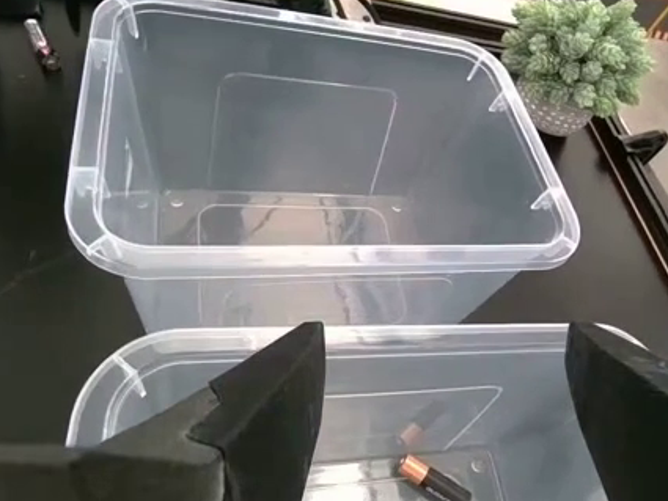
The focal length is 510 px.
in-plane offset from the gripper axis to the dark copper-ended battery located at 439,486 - right 0.7in and down 7.4in
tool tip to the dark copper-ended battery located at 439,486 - 9.5in
